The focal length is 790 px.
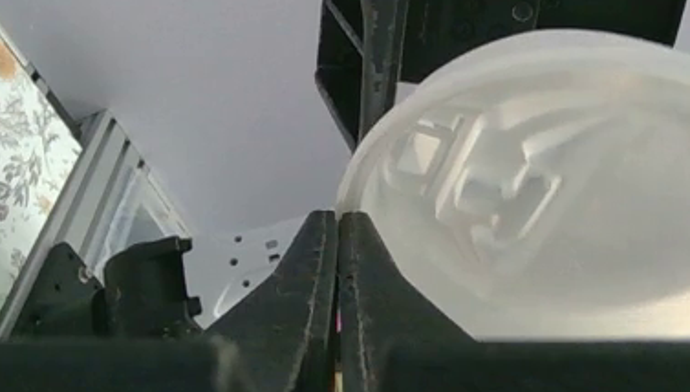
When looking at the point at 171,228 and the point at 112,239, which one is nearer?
the point at 112,239

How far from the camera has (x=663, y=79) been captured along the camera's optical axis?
0.135m

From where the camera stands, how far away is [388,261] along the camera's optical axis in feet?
0.377

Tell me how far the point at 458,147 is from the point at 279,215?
0.828 m

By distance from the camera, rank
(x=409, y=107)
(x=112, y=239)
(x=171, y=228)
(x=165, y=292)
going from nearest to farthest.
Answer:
(x=409, y=107), (x=165, y=292), (x=112, y=239), (x=171, y=228)

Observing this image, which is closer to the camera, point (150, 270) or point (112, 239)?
point (150, 270)

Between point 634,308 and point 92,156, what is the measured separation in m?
0.722

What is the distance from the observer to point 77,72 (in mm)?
848

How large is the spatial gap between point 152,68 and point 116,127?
0.271 feet

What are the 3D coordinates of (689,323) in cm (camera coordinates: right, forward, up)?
(7.2, 16.6, -2.6)

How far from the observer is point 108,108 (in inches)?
34.51

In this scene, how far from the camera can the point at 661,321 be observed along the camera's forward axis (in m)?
0.168

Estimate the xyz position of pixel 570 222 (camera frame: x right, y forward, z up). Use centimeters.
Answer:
(4.6, 16.3, -0.5)

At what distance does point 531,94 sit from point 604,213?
0.034 m

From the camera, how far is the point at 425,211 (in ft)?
0.540

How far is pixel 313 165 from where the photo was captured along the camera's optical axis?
0.933 meters

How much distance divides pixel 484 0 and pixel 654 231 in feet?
0.291

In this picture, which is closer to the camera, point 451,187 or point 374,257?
point 374,257

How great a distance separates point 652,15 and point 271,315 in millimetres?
180

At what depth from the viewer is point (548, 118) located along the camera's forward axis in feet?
0.481

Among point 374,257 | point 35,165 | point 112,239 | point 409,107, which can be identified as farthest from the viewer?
point 112,239

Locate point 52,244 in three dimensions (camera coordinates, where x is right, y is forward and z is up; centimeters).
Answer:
(-25.7, 69.8, -4.1)

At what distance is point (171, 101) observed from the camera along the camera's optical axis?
0.874 meters
